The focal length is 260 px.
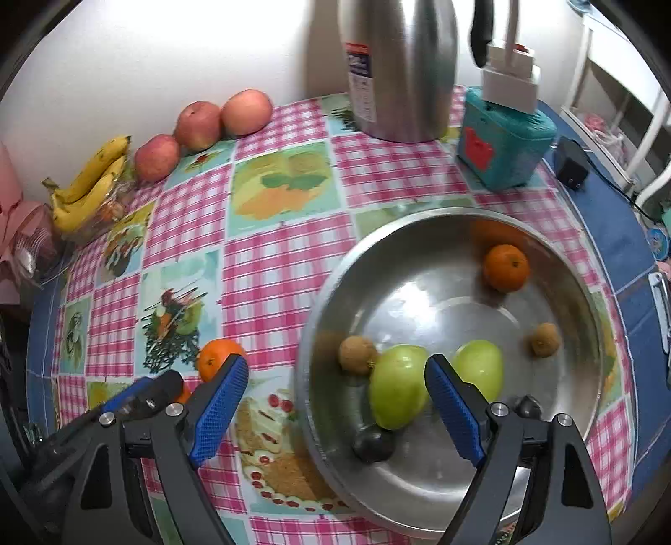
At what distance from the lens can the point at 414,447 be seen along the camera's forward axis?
0.148 metres

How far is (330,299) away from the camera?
16.4 centimetres

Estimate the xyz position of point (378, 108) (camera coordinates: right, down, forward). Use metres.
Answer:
(0.048, -0.194, 0.224)

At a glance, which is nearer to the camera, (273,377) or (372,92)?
(273,377)

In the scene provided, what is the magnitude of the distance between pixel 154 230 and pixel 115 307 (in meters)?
0.110

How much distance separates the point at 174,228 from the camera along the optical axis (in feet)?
0.838

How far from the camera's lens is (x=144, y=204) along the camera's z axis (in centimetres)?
29.7

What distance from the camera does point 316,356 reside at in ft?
0.511

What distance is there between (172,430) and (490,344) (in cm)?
16.8

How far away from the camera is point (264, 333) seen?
19.5 cm

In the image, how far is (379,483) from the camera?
5.23 inches

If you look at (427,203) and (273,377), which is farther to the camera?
(427,203)

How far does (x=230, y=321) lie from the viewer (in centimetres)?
20.3

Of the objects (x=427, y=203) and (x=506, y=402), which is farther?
(x=427, y=203)

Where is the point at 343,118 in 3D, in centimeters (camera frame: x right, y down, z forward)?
(1.2, -22.9, 29.1)

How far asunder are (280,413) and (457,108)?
1.405 ft

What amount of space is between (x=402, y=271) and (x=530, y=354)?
0.126 metres

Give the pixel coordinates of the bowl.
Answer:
(587, 319)
